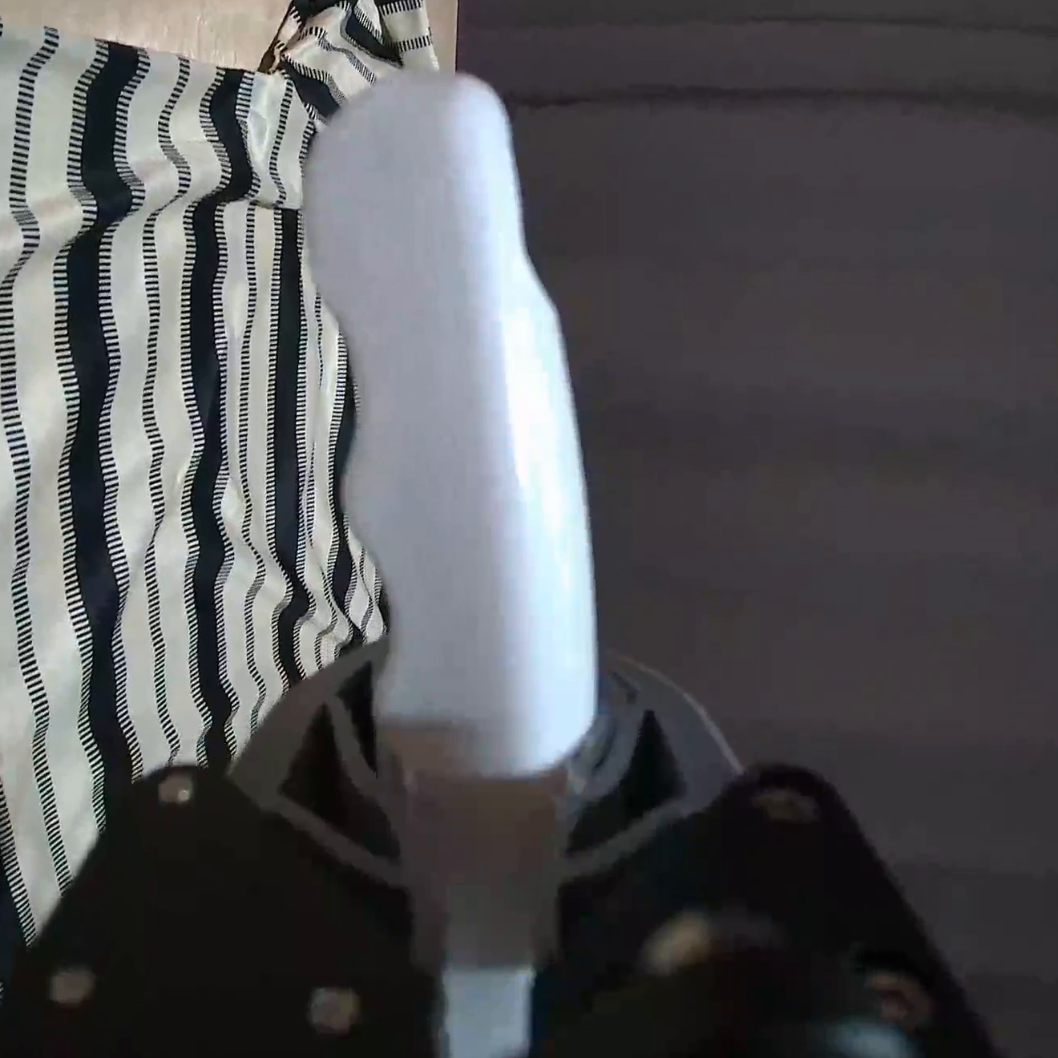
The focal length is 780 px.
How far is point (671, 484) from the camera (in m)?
1.086
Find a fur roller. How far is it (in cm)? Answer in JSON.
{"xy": [466, 406], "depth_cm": 8.0}
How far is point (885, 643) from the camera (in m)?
1.031
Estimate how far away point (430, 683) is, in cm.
8.5
